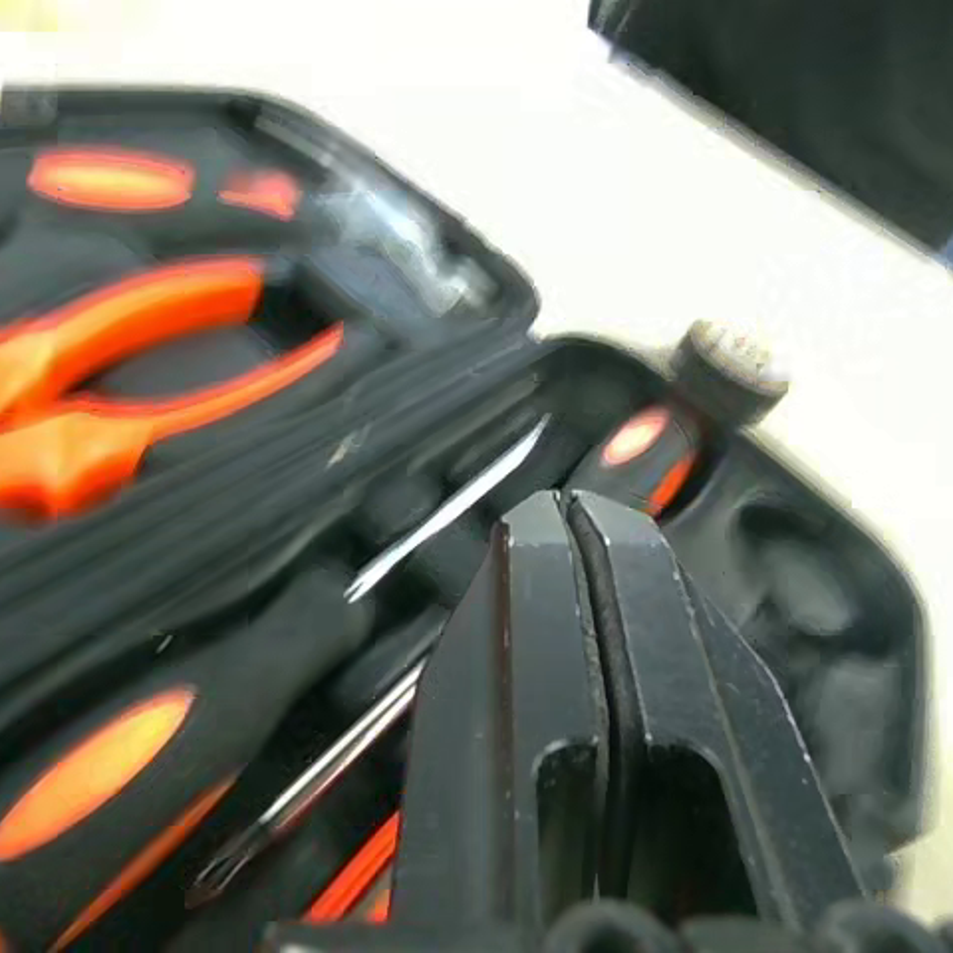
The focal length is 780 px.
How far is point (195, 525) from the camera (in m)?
0.134
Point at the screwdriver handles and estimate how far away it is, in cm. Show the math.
Location: (88, 777)
Endpoints: (75, 725), (177, 844)
Apparent size = √((177 − 75)² + (844 − 725)²) = 157 px
True size ≈ 2.2 cm
Distance from the camera = focal length × true size ÷ apparent size = 780 × 2.2 ÷ 157 = 10.9 cm
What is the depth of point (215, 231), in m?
0.202
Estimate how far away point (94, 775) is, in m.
0.104
